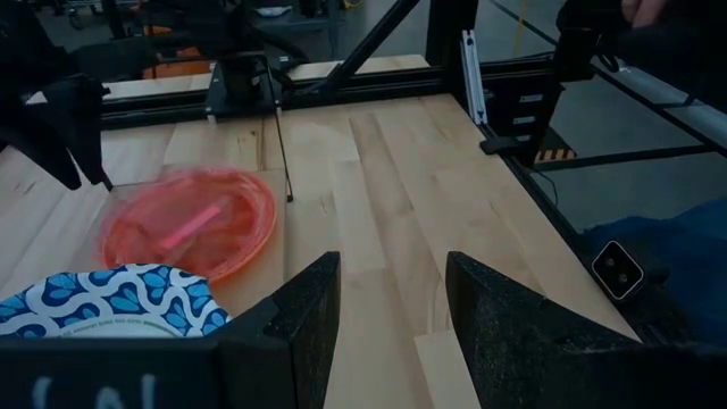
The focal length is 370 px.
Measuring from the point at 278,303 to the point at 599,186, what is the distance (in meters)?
1.947

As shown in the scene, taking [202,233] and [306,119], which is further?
[306,119]

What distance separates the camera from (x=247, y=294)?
1.014 ft

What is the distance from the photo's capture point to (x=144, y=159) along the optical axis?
1.749 ft

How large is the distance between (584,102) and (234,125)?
7.723 feet

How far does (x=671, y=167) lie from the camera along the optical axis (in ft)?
5.835

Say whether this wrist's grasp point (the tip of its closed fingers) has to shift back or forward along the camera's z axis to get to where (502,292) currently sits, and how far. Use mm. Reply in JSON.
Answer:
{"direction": "back", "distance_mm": 32}

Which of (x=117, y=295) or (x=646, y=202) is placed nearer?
(x=117, y=295)

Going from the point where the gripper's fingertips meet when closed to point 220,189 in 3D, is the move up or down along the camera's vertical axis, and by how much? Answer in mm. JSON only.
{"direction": "up", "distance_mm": 39}

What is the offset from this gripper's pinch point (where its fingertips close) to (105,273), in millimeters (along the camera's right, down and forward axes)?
(-184, 24, 132)

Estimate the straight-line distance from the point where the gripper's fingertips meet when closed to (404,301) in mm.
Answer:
257

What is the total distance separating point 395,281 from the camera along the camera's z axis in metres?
0.372

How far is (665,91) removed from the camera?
2.317 meters

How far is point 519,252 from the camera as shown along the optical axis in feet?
1.296

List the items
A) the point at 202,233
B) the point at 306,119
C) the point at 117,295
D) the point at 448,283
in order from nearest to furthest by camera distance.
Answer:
the point at 448,283
the point at 117,295
the point at 202,233
the point at 306,119

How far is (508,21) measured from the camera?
332.5 cm

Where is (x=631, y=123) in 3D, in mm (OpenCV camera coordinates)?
(1513, -483, 2078)

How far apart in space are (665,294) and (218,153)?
0.556 m

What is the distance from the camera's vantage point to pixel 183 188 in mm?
386

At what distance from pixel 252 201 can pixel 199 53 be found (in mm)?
305

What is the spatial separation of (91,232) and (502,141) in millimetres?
519

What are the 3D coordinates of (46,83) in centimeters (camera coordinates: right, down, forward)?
(-23.6, -9.1, 26.8)

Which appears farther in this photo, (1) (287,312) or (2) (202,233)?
(2) (202,233)

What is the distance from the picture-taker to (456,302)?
9.7 centimetres

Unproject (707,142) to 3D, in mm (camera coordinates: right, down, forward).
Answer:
(1775, -339, 1893)

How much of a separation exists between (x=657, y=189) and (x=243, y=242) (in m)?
1.967

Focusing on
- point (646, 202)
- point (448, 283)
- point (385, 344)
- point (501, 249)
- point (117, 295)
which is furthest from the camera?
point (646, 202)
